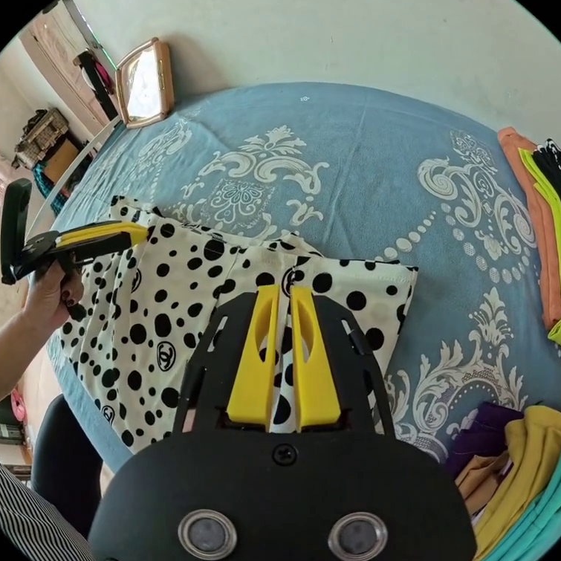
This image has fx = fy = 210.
Camera-to-spot at (314,449) range, in cm? 4.3 cm.
Would you say the spot at (374,143) sits under 10 cm away from the camera? Nope.
How far off is the spot at (142,296) from whoever took this picture, in cm? 23.0 cm.
Range to the spot at (159,276), in cm? 23.5 cm.
Say the depth of the spot at (114,341). Report lengths in cm. 21.2 cm.
How far away from the viewer does the spot at (403,220) sit, in cm? 20.8 cm.
please estimate depth for the spot at (102,365)
Report lengths in cm. 21.2 cm.
What is the direct line distance between the spot at (102,365) and the spot at (142,296), in cm? 12.4 cm.
